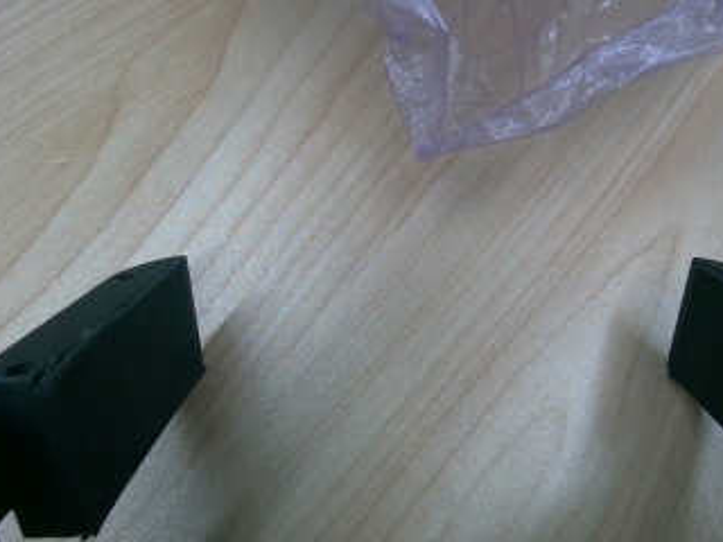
sensor-to-point at column 199, row 98 distance: 12.5 cm
sensor-to-point at column 360, row 95 distance: 12.3 cm
sensor-to-point at column 611, row 287 distance: 9.9 cm
sensor-to-point at column 258, row 502 distance: 8.6 cm
sensor-to-point at column 534, row 396 distance: 9.1 cm
